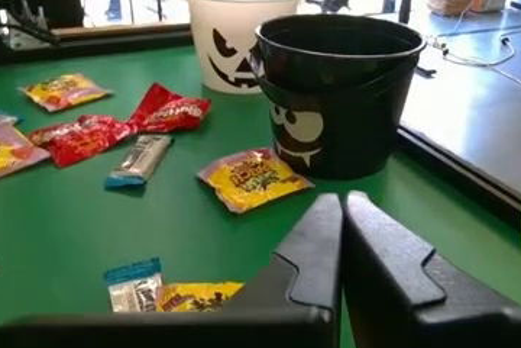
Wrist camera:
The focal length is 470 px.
- Would moving the gripper left in the camera's view bring it closer to the yellow packet at 184,297?
- yes
- Rejecting the object shown higher in the frame, which of the red candy packet at 168,112 or the yellow packet at 184,297 would be chosen?
- the yellow packet
- Sweeping your gaze down the frame from its upper edge, which would you notice first, the yellow packet at 184,297 or the red candy packet at 168,112?
- the red candy packet
- If air were blown at the red candy packet at 168,112 from the outside inward toward the photo's middle, which way would the red candy packet at 168,112 be pushed, left or right?
- right
- Suppose a person claims the yellow packet at 184,297 is closer to the lens than the red candy packet at 168,112. Is that person right or wrong?
- right
